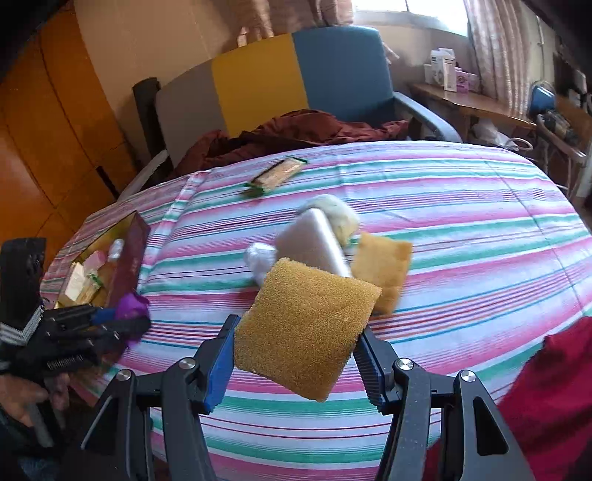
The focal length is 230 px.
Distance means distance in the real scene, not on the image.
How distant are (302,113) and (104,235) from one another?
0.606 metres

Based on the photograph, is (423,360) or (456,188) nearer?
(423,360)

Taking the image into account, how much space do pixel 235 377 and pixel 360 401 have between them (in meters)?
0.115

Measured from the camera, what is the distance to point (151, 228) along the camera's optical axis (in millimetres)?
405

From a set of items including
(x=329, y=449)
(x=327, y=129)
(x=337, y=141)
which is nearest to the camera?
(x=329, y=449)

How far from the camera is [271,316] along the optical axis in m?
0.111

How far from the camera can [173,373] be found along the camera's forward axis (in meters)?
0.066

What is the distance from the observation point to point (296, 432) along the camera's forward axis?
148 mm

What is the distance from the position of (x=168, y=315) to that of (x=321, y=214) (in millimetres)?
220

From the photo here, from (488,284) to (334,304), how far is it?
0.210m

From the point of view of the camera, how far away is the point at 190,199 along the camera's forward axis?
0.442 m

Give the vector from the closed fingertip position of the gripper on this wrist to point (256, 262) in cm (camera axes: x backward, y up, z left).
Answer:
(-10.2, 3.4, 4.0)

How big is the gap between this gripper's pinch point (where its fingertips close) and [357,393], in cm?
9.4

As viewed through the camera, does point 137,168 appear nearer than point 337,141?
No

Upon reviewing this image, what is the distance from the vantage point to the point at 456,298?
18.7 cm

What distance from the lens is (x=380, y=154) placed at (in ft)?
1.271

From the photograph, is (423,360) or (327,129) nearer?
(423,360)

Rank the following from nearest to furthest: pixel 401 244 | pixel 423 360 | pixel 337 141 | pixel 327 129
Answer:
1. pixel 423 360
2. pixel 401 244
3. pixel 337 141
4. pixel 327 129

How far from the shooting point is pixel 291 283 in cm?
11.6

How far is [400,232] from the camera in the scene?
261 mm

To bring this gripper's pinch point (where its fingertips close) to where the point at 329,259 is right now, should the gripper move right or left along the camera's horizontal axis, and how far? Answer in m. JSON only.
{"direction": "right", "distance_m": 0.027}

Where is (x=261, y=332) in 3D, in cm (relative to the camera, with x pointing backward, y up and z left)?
(-10.8, -3.6, 1.7)

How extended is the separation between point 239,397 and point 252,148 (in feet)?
1.876

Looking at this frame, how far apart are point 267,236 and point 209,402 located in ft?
0.842

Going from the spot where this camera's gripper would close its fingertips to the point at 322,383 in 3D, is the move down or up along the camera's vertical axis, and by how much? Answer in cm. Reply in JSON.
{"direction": "down", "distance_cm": 2.3}

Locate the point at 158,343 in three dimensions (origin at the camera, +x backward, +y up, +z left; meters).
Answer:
(-0.226, -0.101, 0.164)

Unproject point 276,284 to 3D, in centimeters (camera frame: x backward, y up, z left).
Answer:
(-11.6, -1.3, 1.0)
